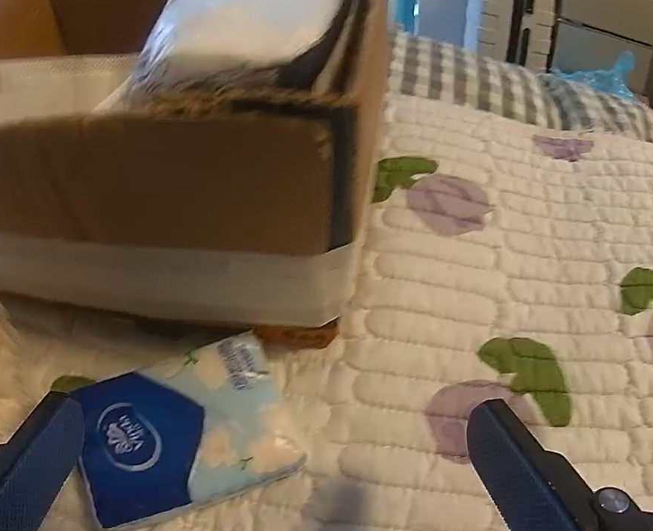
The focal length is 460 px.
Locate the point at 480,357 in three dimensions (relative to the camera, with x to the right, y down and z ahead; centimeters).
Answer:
(6.4, 3.8, 18.0)

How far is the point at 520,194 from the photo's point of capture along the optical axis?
243mm

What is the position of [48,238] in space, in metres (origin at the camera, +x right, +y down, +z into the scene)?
(-0.088, -0.009, 0.128)

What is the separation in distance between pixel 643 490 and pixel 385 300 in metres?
0.14

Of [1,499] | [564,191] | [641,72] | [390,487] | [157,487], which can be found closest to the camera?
[1,499]

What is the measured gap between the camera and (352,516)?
0.459 ft

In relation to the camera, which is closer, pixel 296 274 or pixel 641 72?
pixel 296 274

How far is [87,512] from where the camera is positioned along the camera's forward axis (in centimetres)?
13.0

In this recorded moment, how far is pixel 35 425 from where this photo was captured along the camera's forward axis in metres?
0.08

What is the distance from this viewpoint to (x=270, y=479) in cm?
14.7

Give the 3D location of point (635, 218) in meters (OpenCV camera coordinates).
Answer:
(0.180, -0.026, 0.222)

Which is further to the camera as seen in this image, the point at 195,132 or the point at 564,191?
the point at 564,191

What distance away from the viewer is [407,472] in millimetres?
150

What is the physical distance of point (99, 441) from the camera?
12.9cm

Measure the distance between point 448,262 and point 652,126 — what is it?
0.26 meters

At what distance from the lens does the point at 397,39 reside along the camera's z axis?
0.34m

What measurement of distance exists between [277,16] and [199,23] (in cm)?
1.9

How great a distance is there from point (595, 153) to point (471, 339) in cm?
17.7

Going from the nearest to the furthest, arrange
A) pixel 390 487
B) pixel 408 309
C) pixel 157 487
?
pixel 157 487, pixel 390 487, pixel 408 309

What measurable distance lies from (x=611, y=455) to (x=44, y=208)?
0.727 ft

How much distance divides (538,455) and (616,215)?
0.659 feet

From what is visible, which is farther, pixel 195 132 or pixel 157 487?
pixel 157 487

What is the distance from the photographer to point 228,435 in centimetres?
13.5
